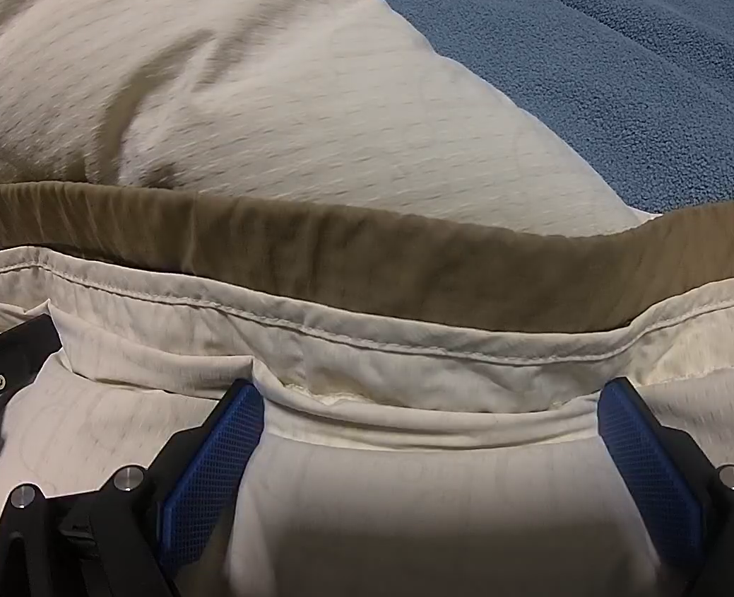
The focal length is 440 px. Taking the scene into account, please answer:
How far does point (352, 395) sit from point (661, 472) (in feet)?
0.249

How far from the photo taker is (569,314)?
0.097 metres

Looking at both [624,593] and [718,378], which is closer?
[624,593]

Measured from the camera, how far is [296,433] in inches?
4.48

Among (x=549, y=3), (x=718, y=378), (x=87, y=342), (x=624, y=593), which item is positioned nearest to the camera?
(x=624, y=593)

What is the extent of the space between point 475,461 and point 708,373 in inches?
2.86

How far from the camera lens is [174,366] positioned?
12.1 cm

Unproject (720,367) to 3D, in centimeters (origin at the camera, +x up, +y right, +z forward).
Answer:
(-2.2, 10.1, 9.5)

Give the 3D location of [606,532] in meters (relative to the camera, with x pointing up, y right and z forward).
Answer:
(-0.058, 0.055, 0.082)

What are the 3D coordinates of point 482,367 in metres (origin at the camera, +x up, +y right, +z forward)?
(-0.017, 0.027, 0.102)

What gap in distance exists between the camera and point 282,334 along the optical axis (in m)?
0.111

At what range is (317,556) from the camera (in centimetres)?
9.1

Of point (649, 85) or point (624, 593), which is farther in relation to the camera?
point (649, 85)

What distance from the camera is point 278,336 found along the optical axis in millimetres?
112

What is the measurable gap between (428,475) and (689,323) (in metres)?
0.083

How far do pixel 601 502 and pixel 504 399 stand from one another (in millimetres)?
37

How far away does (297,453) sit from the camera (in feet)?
0.362

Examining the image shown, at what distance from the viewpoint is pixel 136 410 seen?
0.392 feet

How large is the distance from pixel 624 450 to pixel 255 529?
0.299 feet

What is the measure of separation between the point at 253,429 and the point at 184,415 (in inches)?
0.94

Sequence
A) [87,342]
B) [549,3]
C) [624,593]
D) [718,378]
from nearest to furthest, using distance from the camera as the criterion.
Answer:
[624,593]
[718,378]
[87,342]
[549,3]

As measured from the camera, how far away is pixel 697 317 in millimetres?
97

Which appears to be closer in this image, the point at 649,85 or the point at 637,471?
the point at 637,471
